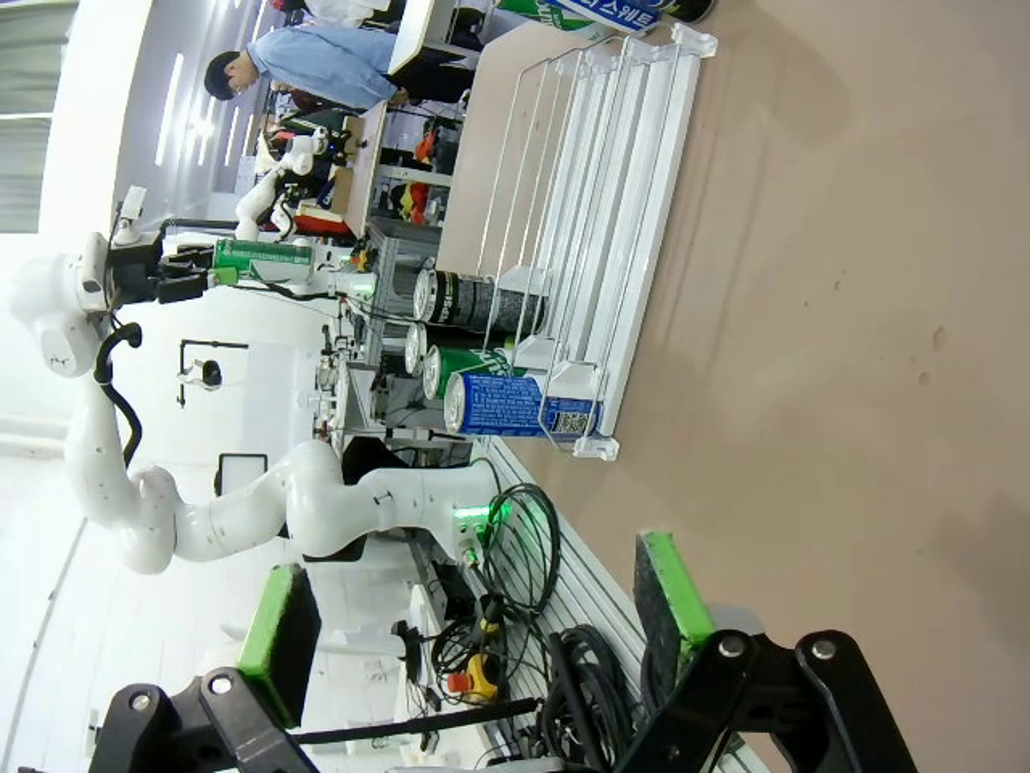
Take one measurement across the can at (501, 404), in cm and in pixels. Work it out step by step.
Physical span: about 13.9 cm
Edge pixels: (444, 401), (600, 410)
Span in the image = sqrt((600 - 444)^2 + (410 - 401)^2) = 156 px
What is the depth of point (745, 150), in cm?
38.0
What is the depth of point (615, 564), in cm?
50.2
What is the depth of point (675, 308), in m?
0.453
